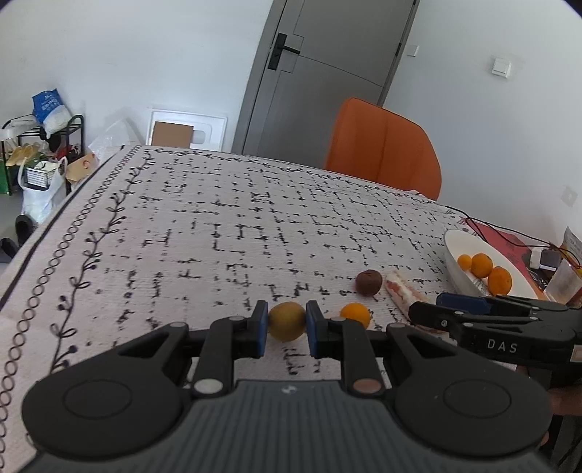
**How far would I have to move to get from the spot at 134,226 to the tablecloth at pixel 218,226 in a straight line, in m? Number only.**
0.083

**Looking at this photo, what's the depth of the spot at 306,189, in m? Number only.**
0.387

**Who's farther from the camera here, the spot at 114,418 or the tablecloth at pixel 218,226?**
tablecloth at pixel 218,226

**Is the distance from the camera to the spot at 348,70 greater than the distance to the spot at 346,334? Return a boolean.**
True

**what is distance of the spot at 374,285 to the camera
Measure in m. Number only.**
0.234

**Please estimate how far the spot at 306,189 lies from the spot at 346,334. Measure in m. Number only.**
0.317

